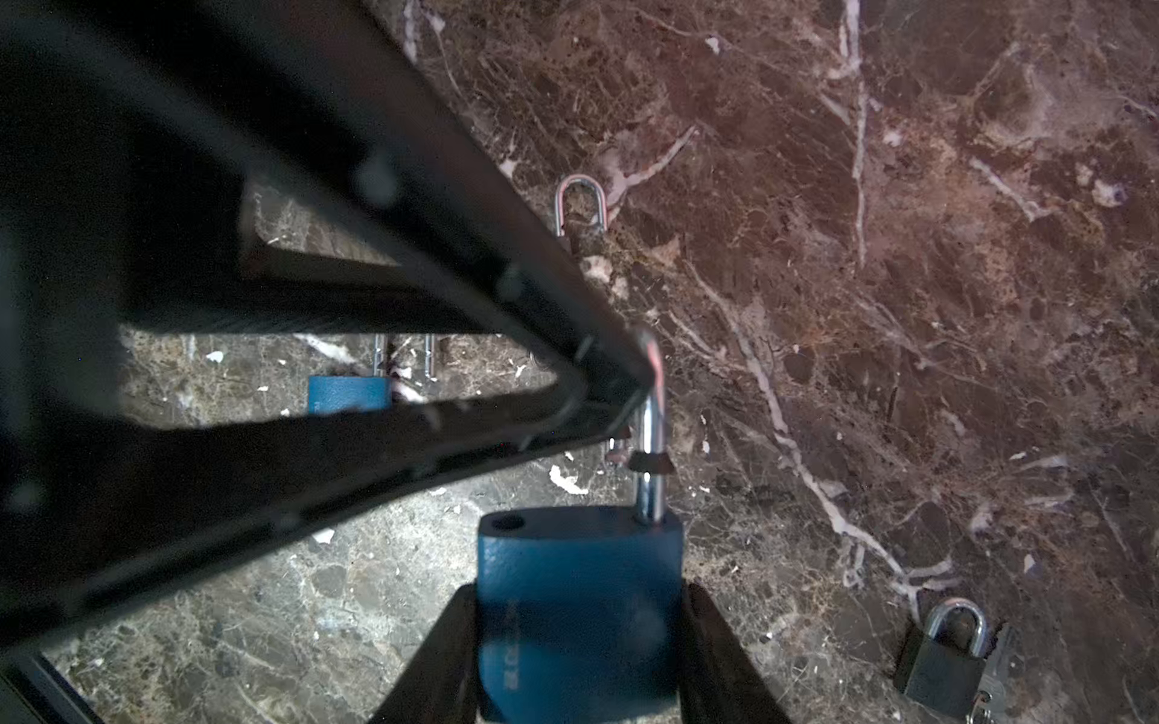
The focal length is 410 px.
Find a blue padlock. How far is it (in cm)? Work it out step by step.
Location: (577, 586)
Edge pixels: (479, 527), (682, 527)
Size in pixels = 682 - 479 = 203 px
Real size ≈ 4.2 cm
Depth = focal length · real size / size in pixels = 410 · 4.2 / 203 = 8.5 cm
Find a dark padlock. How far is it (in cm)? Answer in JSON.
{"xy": [939, 672], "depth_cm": 19.1}
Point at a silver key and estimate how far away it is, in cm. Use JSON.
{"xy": [992, 687], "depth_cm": 20.0}
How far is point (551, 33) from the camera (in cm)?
20.8
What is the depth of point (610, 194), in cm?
20.7
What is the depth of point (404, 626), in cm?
20.5
